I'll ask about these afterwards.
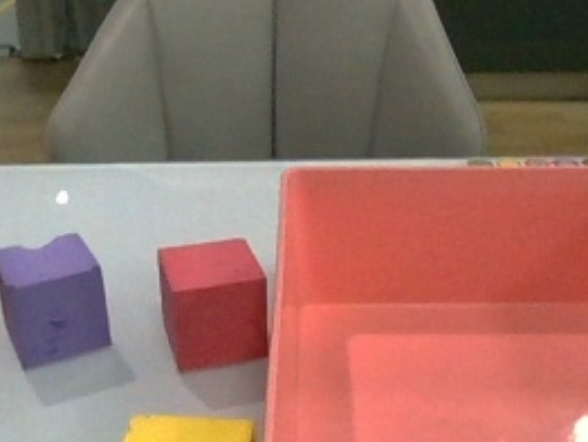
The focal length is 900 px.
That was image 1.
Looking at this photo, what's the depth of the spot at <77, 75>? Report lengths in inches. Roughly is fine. around 39 inches
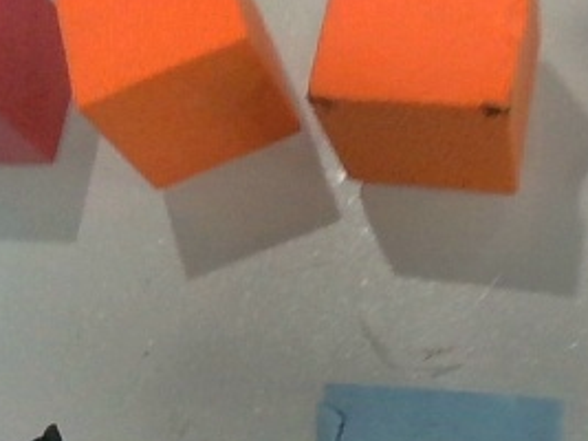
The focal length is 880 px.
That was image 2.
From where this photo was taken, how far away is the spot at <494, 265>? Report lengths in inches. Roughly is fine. around 11 inches
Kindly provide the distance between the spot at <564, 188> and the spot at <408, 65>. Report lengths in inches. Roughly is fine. around 3 inches
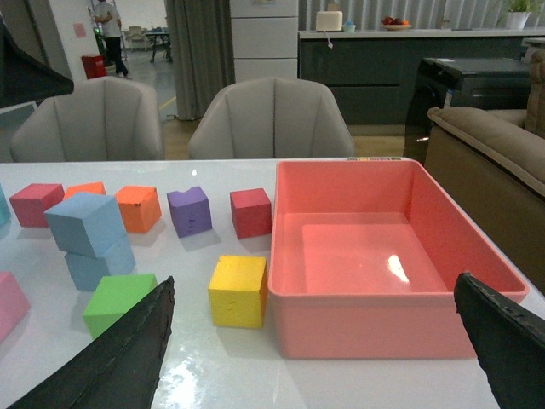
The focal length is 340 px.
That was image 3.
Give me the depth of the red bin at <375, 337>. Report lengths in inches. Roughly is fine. around 14 inches
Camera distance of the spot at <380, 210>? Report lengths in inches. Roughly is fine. around 25 inches
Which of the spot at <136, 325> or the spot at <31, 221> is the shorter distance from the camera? the spot at <136, 325>
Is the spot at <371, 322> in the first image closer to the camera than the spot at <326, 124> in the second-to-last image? no
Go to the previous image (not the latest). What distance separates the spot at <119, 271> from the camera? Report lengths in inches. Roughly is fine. around 13 inches
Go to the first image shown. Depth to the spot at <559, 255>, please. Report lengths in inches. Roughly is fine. around 24 inches
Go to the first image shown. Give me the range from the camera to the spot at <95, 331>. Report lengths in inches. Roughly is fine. around 23 inches
